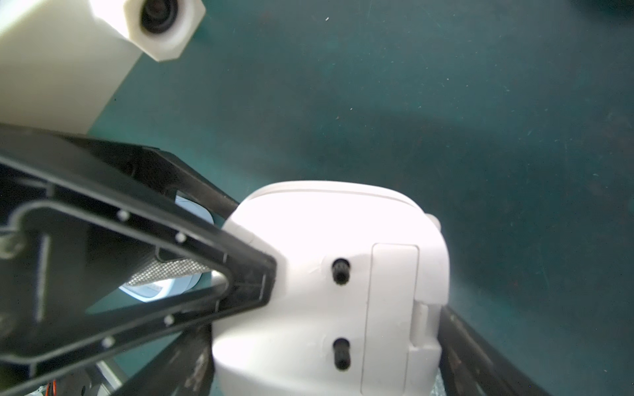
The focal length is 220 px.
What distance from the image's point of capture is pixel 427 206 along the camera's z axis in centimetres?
17.3

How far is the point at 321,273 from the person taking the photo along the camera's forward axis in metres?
0.076

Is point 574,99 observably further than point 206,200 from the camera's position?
Yes

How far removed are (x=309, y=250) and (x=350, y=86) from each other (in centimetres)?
17.6

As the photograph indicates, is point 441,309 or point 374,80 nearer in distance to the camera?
point 441,309

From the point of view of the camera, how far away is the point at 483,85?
17.2 cm

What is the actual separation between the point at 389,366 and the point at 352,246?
0.042 m

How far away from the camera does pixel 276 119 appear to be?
0.232m

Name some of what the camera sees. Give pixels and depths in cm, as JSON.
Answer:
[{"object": "closed battery cover", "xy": [391, 308], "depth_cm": 7.6}]

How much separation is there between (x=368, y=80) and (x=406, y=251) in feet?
0.567

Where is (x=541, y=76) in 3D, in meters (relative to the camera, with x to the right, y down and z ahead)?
(0.160, -0.081, 0.161)

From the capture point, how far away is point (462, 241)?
6.41 inches

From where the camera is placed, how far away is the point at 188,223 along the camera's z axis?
65mm

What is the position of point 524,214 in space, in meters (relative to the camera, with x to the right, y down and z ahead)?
(0.140, 0.013, 0.153)

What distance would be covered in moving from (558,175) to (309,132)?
19.0 cm

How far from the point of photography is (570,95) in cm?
15.5

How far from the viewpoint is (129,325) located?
6.3 centimetres

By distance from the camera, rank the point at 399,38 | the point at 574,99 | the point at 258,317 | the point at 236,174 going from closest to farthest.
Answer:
1. the point at 258,317
2. the point at 574,99
3. the point at 399,38
4. the point at 236,174
